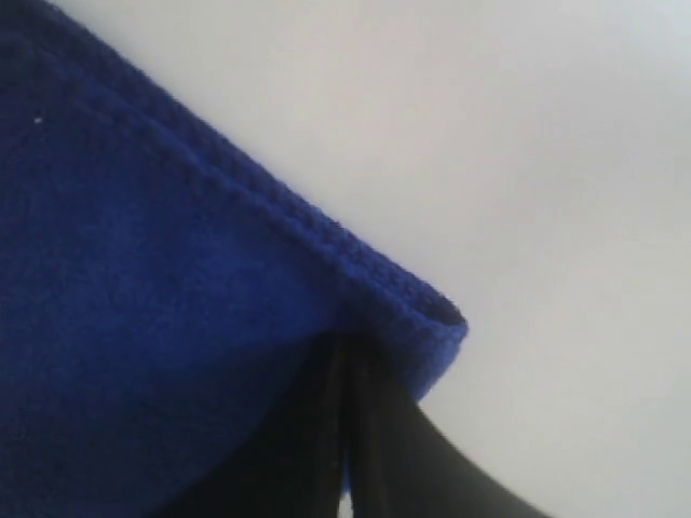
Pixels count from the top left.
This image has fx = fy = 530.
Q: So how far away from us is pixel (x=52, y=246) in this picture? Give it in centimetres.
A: 9.9 centimetres
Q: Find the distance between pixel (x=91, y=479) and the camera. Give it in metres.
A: 0.113 metres
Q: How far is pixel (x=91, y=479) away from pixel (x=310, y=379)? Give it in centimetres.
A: 5.7 centimetres
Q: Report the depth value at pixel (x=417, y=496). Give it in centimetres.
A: 6.2 centimetres
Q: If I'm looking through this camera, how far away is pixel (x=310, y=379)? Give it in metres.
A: 0.094 metres
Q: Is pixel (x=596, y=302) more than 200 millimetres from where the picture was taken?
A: no
